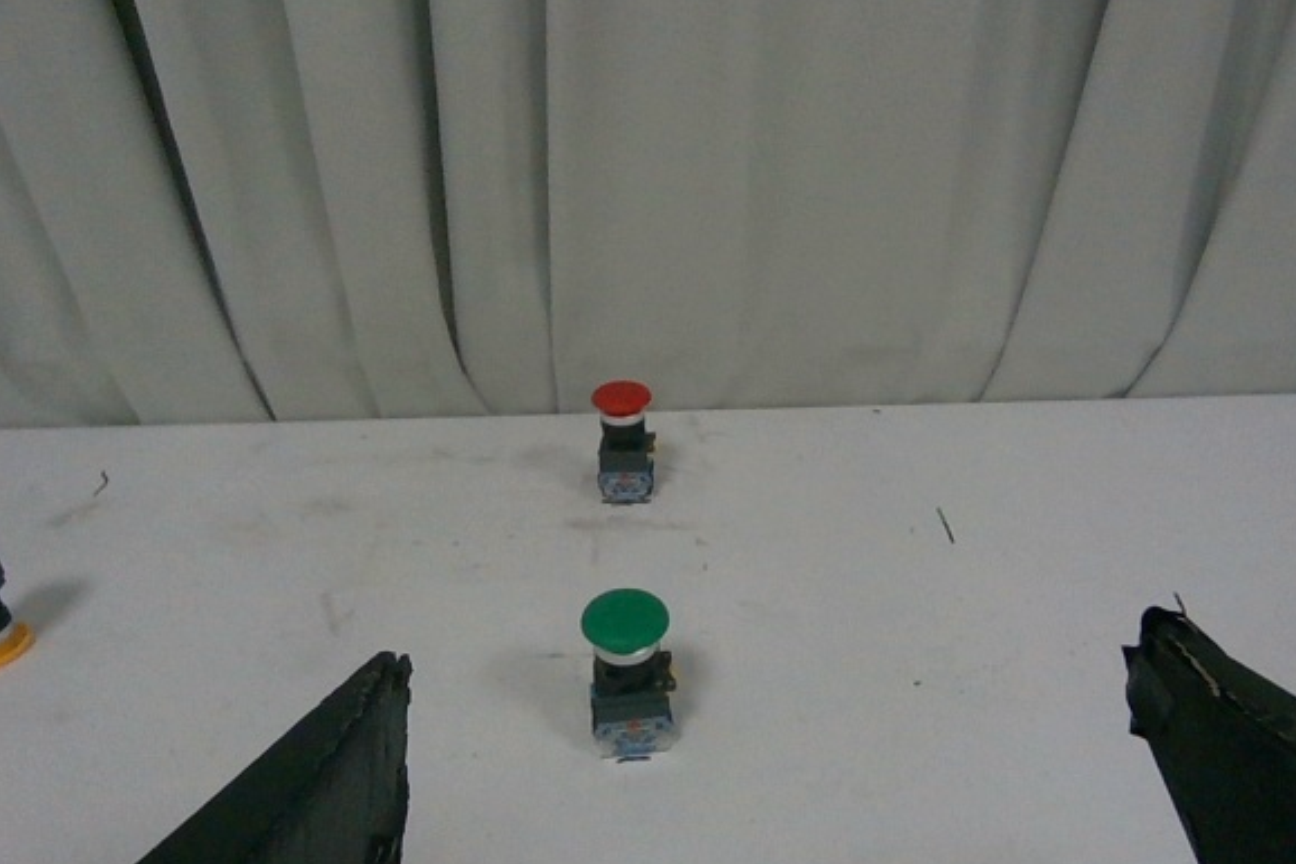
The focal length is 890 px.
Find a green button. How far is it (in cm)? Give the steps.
Location: (625, 618)
Edge pixels: (583, 622), (668, 622)
Apparent size = 668 - 583 = 85 px
True size ≈ 3.9 cm
Depth = focal length × true size / apparent size = 890 × 3.9 / 85 = 40.8 cm
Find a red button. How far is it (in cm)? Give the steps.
Location: (614, 399)
Edge pixels: (592, 399), (650, 399)
Apparent size = 650 - 592 = 58 px
True size ≈ 3.7 cm
Depth = focal length × true size / apparent size = 890 × 3.7 / 58 = 56.8 cm
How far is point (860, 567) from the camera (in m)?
0.536
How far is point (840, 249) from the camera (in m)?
0.617
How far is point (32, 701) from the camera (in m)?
0.461
